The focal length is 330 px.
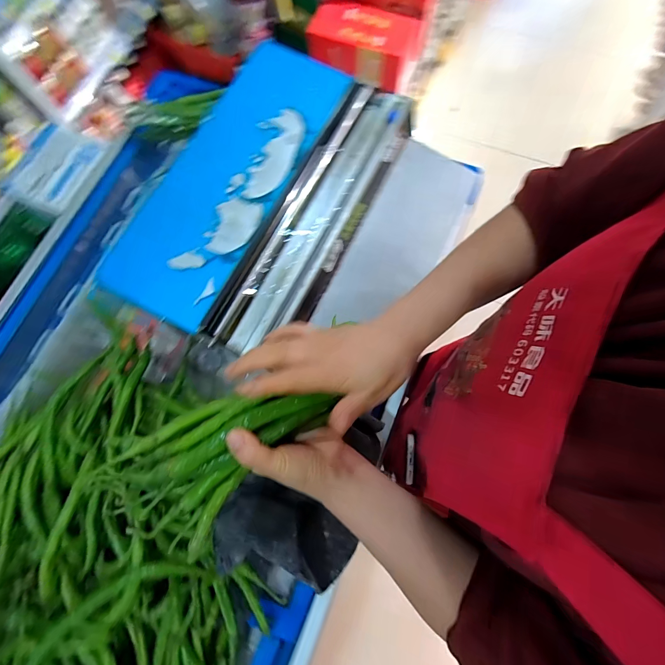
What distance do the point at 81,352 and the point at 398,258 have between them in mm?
731

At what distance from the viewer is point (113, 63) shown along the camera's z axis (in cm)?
125.8

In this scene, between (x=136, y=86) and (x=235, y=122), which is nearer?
(x=235, y=122)

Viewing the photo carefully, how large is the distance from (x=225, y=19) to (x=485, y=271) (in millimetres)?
1425

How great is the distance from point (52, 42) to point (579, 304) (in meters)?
1.647

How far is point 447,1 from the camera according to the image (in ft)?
5.264

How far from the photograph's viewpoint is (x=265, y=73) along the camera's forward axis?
1.734 ft

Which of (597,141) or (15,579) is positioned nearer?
(15,579)

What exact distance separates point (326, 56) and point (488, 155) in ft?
3.674

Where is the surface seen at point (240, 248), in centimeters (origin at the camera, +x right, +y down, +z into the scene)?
(-13.2, -12.2, 47.0)

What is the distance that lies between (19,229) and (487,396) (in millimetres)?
1639

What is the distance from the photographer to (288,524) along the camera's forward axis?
35.9 cm

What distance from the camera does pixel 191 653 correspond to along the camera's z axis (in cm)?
47.0

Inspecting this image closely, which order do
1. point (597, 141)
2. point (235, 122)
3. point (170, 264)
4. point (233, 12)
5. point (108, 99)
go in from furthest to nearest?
1. point (597, 141)
2. point (108, 99)
3. point (233, 12)
4. point (235, 122)
5. point (170, 264)

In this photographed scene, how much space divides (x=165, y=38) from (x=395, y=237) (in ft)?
4.901

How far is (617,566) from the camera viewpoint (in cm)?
14.4

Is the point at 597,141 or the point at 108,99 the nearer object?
the point at 108,99

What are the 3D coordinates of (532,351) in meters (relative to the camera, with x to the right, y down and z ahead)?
(0.133, 0.012, 0.217)

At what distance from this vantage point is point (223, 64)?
4.607ft

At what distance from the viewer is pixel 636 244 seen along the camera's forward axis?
0.179 m

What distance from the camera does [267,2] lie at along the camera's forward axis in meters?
1.090

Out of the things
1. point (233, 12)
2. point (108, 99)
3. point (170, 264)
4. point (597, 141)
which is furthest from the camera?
point (597, 141)

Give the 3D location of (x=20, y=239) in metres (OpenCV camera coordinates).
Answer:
(-1.165, -0.347, 1.217)
